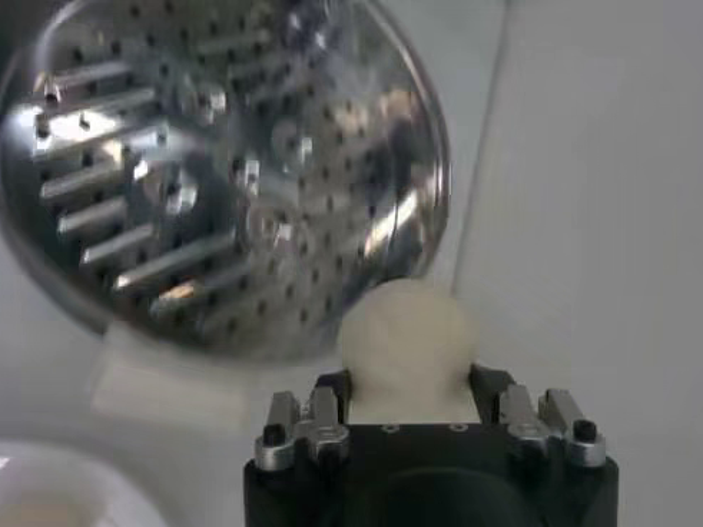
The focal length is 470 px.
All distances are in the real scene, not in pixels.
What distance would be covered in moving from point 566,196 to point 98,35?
1.576 ft

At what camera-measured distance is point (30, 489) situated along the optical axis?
0.385 m

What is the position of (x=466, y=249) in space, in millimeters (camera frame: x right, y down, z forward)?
(160, -19, 647)

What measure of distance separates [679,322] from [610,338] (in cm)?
7.2

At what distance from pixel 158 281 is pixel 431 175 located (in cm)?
21.4

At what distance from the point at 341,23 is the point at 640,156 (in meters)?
0.362

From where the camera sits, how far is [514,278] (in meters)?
0.565

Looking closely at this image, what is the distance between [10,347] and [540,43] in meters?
0.731

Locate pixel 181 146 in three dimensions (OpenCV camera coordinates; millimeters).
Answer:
(-122, -84, 352)

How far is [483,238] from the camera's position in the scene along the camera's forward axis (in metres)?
0.632

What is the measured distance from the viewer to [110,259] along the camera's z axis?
317 mm

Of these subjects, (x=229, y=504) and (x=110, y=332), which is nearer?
(x=110, y=332)

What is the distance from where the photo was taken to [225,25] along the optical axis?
387 mm

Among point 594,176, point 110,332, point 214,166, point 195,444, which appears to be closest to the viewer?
point 110,332

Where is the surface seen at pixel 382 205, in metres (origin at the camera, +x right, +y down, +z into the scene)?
(0.028, -0.049, 0.406)

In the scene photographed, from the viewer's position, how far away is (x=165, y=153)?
0.346 metres

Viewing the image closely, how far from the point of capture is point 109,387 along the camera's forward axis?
25.8cm

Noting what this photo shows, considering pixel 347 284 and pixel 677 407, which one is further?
pixel 677 407

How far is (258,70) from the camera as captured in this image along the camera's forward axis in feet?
1.288

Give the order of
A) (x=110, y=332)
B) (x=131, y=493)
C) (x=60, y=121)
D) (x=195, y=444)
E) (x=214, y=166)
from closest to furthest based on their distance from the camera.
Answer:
(x=110, y=332) → (x=60, y=121) → (x=214, y=166) → (x=131, y=493) → (x=195, y=444)

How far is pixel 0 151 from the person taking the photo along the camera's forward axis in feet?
0.965

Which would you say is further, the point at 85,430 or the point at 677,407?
the point at 677,407

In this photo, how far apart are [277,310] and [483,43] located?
60.3cm
